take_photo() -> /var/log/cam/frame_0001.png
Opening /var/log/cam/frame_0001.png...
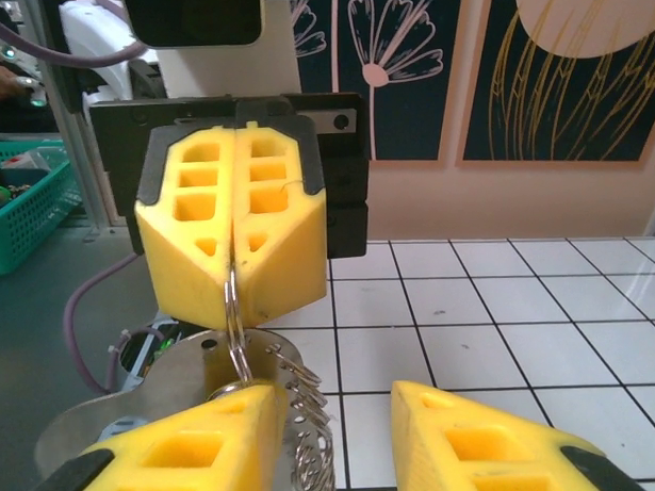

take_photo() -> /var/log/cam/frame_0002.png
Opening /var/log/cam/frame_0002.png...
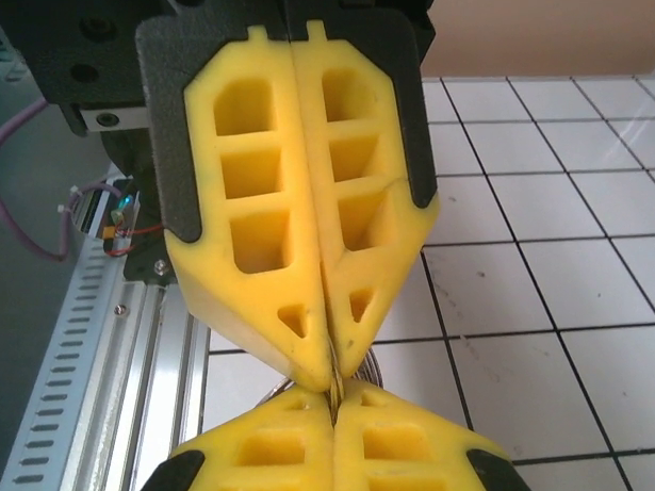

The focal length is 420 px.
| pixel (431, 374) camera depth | 33.7 cm. |
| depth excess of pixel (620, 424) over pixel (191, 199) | 24.7 cm. |
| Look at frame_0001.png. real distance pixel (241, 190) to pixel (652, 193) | 88.9 cm. |
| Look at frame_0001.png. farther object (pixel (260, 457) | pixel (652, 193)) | Pixel (652, 193). |
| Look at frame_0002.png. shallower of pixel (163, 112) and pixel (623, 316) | Pixel (163, 112). |
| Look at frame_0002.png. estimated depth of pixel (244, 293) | 7.1 cm. |
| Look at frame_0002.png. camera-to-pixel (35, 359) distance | 32.9 cm. |
